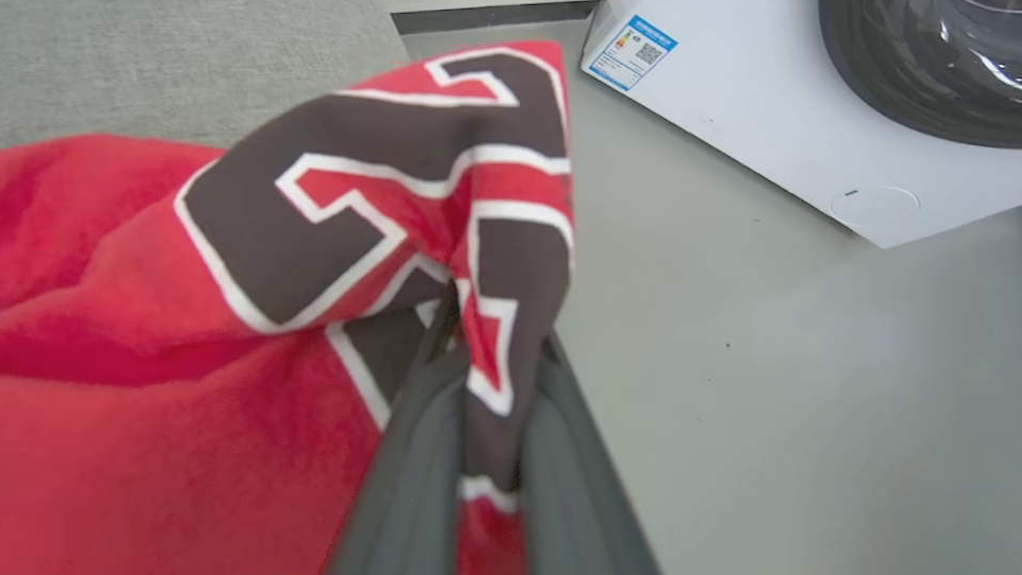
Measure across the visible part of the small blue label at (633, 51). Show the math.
Physical size ≈ 9.4 cm
Edge pixels: (606, 79), (656, 29)
Apparent size = sqrt((656 - 606)^2 + (79 - 29)^2) = 71 px
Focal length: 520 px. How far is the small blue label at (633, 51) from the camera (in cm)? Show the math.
Depth = focal length * physical size / apparent size = 520 * 9.4 / 71 = 68.8 cm
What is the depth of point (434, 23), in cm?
66.8
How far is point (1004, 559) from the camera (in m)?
0.710
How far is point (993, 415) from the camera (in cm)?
83.5
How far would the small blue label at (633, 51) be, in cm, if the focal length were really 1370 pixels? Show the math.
Depth = focal length * physical size / apparent size = 1370 * 9.4 / 71 = 181.4 cm
